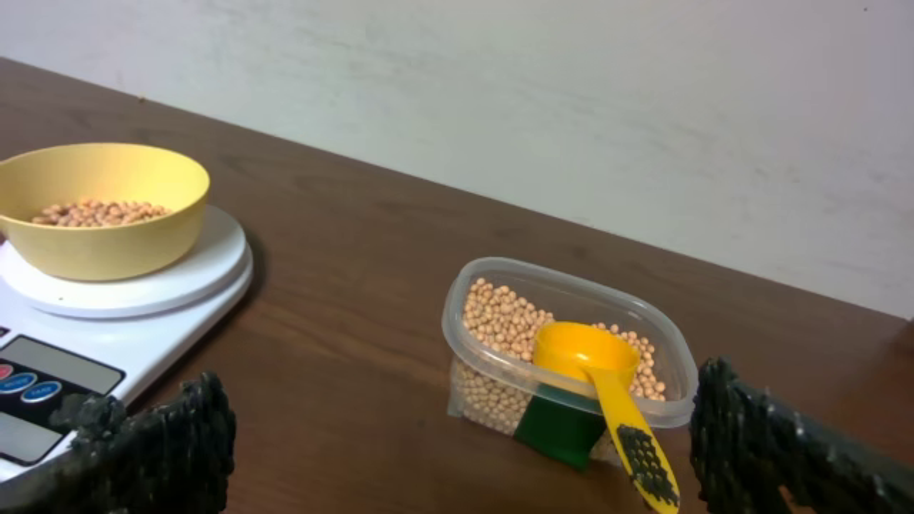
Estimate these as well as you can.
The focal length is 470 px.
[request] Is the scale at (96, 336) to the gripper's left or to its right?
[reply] The answer is left.
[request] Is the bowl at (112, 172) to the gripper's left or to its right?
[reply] The answer is left.
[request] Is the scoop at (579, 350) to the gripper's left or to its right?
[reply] The answer is right.
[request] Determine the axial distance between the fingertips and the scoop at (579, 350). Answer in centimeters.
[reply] Looks like 18.0 centimeters.
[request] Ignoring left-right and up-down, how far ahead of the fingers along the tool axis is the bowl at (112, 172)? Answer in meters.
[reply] Around 0.256 meters to go.
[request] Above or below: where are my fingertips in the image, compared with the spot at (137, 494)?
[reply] The fingertips appear above the spot at (137, 494) in the image.
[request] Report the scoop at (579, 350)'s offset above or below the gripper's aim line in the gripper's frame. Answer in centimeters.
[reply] Move 11.3 centimeters down.
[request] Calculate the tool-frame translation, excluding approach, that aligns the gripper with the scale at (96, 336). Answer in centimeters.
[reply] It's 21.1 centimeters left and 8.5 centimeters down.
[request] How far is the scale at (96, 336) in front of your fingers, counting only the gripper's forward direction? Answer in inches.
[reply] Roughly 6.0 inches.
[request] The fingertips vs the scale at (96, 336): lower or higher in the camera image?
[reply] In the camera image, the fingertips appear lower than the scale at (96, 336).
